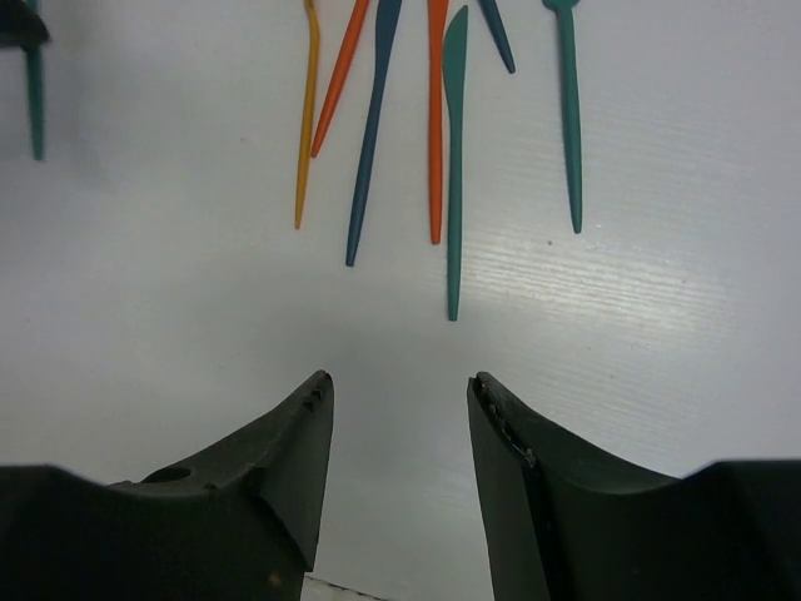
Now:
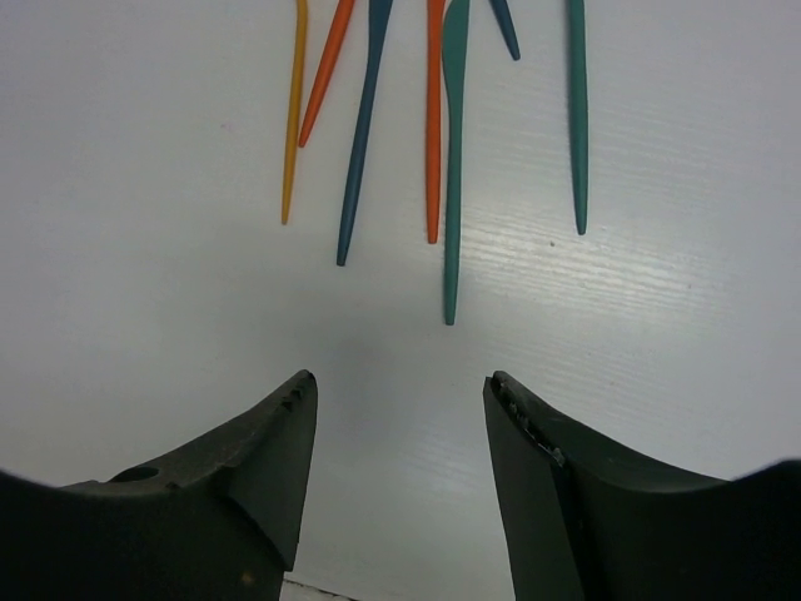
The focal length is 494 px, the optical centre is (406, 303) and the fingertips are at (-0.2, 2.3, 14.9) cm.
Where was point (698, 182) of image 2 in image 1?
[690, 182]
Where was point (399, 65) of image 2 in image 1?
[404, 80]
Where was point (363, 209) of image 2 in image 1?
[371, 212]
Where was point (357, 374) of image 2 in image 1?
[365, 372]
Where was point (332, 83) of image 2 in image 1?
[342, 97]
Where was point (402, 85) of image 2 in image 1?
[406, 98]
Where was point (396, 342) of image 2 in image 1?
[401, 338]
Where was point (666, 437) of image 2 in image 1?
[666, 429]
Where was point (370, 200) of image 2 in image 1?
[377, 204]
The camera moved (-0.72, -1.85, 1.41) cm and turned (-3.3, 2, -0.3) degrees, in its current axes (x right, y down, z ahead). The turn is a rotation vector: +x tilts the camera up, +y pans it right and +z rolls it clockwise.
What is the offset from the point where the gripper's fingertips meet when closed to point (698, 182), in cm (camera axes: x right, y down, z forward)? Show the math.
In image 1: (690, 182)
Lens distortion: small
Without the rotation = (690, 182) rotated by (3.3, -2, 0.3) degrees = (672, 155)
Disparity in y = 155 − 182 = -27 px
Pixels from centre = 155 − 303 = -148 px
Depth = (focal length × move down − pixels from centre × move ahead) ÷ disparity = (494 × (-1.85) − (-148) × 1.41) ÷ (-27) = (-913.9 − (-208.68)) ÷ (-27) = -705.22 ÷ (-27) = 26.1 cm
Right of the camera ≈ 15.7 cm
Down from the camera ≈ -6.5 cm
From the fingertips = (right, down, depth) − fingertips = (15.7, -6.5, 26.1) − (-0.2, 2.3, 14.9) = (15.9, -8.8, 11.2) cm
Would the fingertips close on that exact spot? no
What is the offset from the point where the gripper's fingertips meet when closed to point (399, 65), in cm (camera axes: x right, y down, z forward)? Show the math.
In image 1: (404, 80)
Lens distortion: small
Without the rotation = (404, 80) rotated by (3.3, -2, 0.3) degrees = (388, 45)
Disparity in y = 45 − 65 = -20 px
Pixels from centre = 45 − 303 = -258 px
Depth = (focal length × move down − pixels from centre × move ahead) ÷ disparity = (494 × (-1.85) − (-258) × 1.41) ÷ (-20) = (-913.9 − (-363.78)) ÷ (-20) = -550.12 ÷ (-20) = 27.5 cm
Right of the camera ≈ -0.4 cm
Down from the camera ≈ -13.4 cm
From the fingertips = (right, down, depth) − fingertips = (-0.4, -13.4, 27.5) − (-0.2, 2.3, 14.9) = (-0.2, -15.7, 12.6) cm
Would the fingertips close on that exact spot? no
